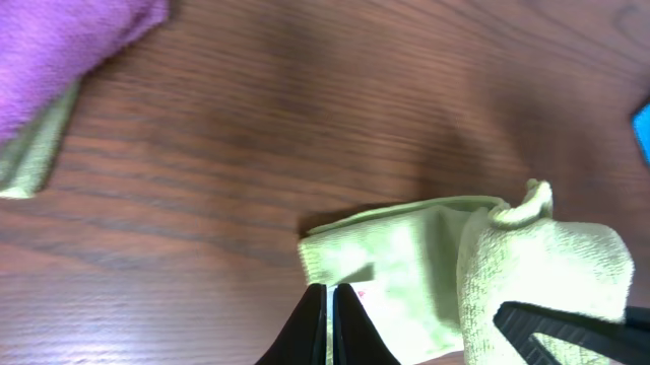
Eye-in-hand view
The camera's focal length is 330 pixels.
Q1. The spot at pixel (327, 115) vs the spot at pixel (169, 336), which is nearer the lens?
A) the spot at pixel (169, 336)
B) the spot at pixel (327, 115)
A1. A

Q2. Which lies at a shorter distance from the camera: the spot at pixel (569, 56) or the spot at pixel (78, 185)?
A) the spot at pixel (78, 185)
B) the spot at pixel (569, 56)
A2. A

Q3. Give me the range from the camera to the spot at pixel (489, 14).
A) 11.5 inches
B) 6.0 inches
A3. A

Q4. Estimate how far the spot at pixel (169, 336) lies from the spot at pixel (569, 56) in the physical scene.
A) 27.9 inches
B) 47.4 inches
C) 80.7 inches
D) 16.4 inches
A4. D

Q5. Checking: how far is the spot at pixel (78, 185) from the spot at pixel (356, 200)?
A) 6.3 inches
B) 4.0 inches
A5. A

